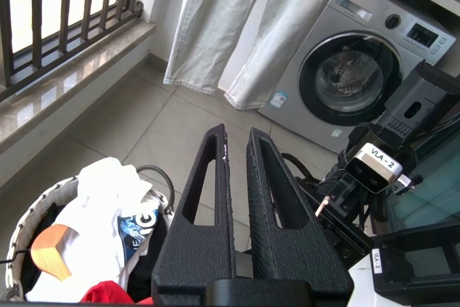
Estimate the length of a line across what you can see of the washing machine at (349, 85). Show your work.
Actual size ≈ 77.7 cm
Edges: (314, 142), (402, 4)
Apparent size = √((402 − 314)² + (142 − 4)²) = 164 px
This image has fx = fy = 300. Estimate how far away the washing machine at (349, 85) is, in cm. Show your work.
Depth = focal length × actual size ÷ apparent size = 300 × 77.7 ÷ 164 = 142.1 cm
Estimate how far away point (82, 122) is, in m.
1.268
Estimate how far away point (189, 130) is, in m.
1.495
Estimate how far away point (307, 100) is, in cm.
160.5
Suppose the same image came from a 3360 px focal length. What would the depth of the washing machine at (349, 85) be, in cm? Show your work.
Depth = focal length × actual size ÷ apparent size = 3360 × 77.7 ÷ 164 = 1591.9 cm
